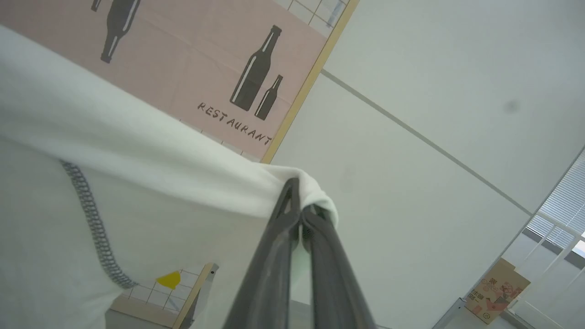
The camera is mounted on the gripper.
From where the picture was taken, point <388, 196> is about 83.1 cm away.
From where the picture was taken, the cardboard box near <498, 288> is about 173.5 cm away.
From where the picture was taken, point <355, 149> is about 75.8 cm away.
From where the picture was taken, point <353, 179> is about 79.3 cm away.
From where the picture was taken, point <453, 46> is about 67.5 cm away.
